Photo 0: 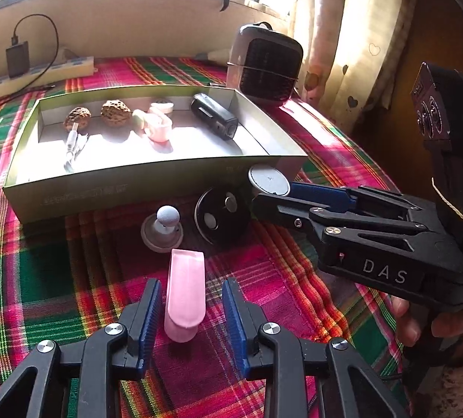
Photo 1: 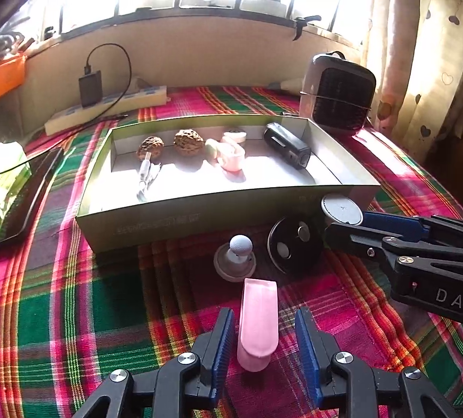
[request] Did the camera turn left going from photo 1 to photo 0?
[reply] no
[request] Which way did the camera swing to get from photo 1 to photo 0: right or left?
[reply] right
